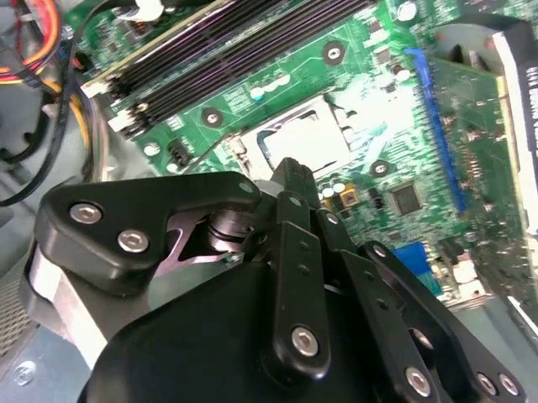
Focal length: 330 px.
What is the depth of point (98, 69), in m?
0.179
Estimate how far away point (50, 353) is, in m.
0.117
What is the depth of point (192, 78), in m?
0.177
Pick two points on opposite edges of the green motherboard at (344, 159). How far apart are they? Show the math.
True size ~ 18.6 cm
Edges: (149, 159), (512, 159)
Size in the image = 512 - 149 = 363 px
